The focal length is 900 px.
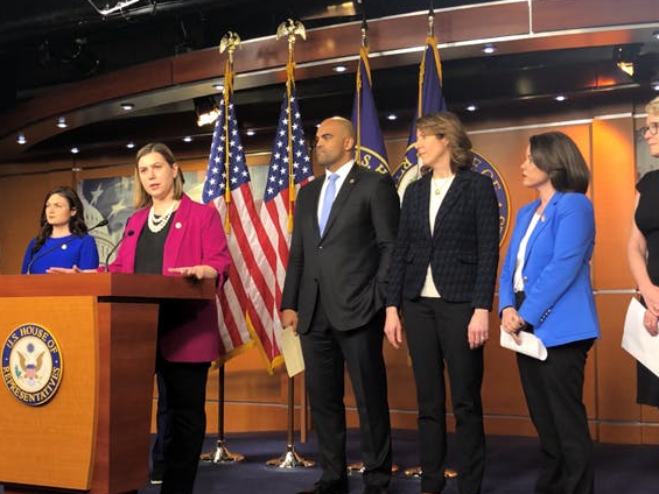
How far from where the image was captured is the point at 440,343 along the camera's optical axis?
142 inches

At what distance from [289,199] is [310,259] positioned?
4.19 feet

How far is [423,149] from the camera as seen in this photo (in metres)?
3.67

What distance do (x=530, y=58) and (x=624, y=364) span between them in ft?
7.53

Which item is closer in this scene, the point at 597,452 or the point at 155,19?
the point at 597,452

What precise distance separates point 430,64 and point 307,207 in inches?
57.9

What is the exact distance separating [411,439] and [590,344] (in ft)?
10.8

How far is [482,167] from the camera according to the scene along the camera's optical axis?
708 cm

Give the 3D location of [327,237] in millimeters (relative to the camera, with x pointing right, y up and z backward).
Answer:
(-11, 44, -4024)

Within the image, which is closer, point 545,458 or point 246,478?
point 545,458

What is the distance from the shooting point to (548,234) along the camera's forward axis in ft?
10.9

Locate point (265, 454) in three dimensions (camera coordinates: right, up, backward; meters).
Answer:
(-0.41, -1.33, -5.69)

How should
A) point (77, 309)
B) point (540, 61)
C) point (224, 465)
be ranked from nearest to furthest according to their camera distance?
point (77, 309), point (224, 465), point (540, 61)

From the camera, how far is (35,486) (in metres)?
3.09

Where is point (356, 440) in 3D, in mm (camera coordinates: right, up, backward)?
(186, -1357, -6263)

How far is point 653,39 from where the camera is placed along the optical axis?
519 centimetres

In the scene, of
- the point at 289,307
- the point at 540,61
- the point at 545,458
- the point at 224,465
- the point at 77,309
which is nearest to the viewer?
the point at 77,309

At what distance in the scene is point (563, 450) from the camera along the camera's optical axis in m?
3.27

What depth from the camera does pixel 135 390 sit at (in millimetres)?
3048

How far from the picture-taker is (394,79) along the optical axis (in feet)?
20.9

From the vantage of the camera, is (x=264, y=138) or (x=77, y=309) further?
(x=264, y=138)

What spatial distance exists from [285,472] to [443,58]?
106 inches

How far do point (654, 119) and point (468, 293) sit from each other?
93 cm
